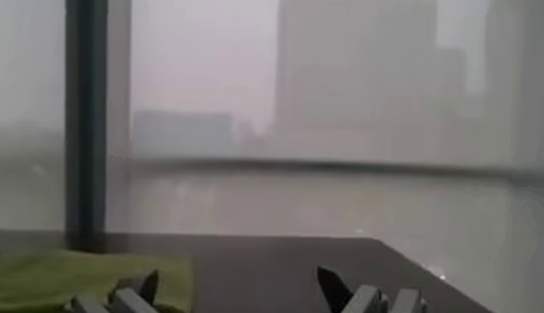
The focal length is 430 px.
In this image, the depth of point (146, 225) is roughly 981 millimetres.
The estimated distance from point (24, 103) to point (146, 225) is 404 millimetres.
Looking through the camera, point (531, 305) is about 1072 millimetres away.
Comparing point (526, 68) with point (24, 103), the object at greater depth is point (526, 68).
